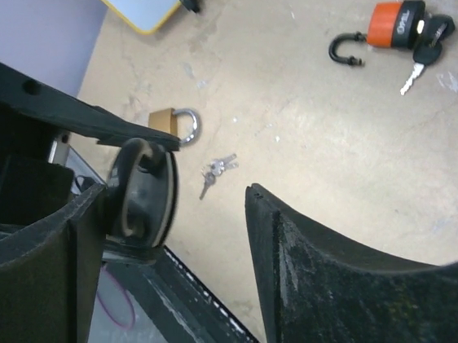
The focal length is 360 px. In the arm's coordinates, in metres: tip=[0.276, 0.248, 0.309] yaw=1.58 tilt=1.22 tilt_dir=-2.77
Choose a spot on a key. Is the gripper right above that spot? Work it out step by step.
Key: at (209, 178)
Spot straight below the gripper: (378, 203)
Gap right in the picture: about -0.219 m
Gap up in the picture: about 0.041 m
Picture right, in the arm's axes = (cos(yaw), sin(yaw)) = (cos(1.58), sin(1.58)) = (-0.009, 1.000)
Picture up, in the arm's axes = (-sin(yaw), cos(yaw)) = (-1.000, -0.009)
Move = gap right * picture right + gap up * picture up = -0.219 * (-0.009, 1.000) + 0.041 * (-1.000, -0.009) = (-0.039, -0.219) m
Target = tip + move = (0.276, 0.248) + (-0.039, -0.219) = (0.237, 0.029) m
Distance to move = sqrt((-0.039)^2 + (-0.219)^2) = 0.222 m
Lined up (within 0.02 m)? 0.222 >= 0.02, so no
